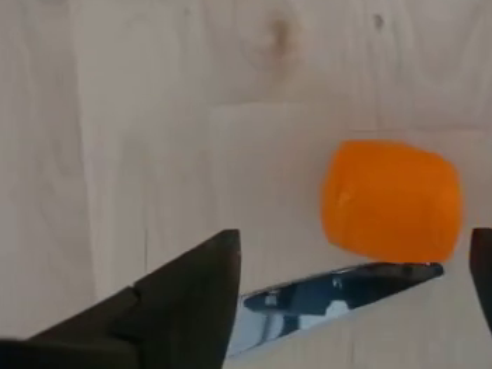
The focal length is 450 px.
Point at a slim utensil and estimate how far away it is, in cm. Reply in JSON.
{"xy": [337, 293], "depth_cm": 15.5}
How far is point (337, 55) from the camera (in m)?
0.15
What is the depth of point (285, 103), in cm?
15.0
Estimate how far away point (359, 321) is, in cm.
15.5
